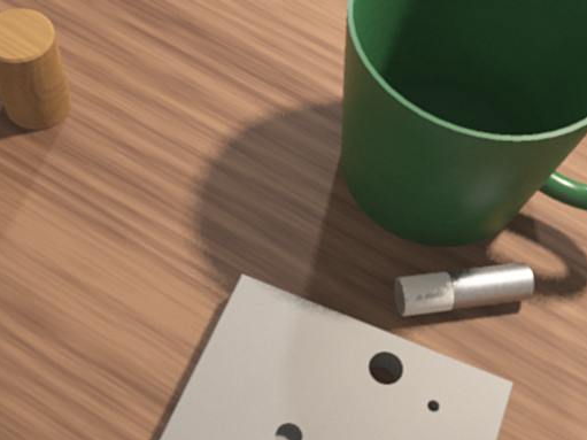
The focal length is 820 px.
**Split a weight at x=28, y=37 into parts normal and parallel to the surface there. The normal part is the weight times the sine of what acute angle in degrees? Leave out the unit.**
90

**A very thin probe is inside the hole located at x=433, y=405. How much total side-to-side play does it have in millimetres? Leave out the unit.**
4

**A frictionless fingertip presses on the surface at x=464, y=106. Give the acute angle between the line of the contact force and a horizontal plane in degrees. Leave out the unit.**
90

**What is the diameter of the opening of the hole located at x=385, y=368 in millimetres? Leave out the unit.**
12

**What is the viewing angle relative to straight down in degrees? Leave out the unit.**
31

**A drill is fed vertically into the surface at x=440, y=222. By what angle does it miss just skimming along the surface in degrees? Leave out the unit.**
6

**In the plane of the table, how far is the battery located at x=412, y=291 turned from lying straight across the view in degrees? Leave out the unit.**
10

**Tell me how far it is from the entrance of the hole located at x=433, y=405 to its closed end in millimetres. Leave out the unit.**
5

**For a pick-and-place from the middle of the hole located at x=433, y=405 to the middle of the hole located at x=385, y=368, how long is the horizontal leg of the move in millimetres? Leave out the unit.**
20

